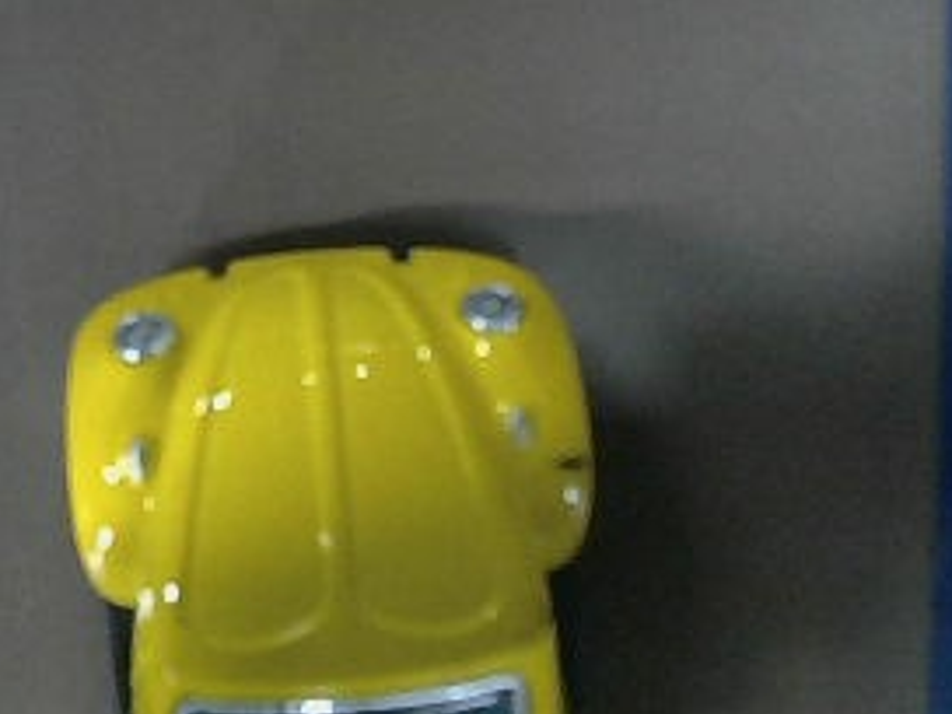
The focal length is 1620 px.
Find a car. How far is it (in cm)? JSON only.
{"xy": [327, 442], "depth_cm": 14.5}
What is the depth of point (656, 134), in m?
0.164
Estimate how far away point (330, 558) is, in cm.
14.3
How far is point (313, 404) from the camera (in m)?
0.146
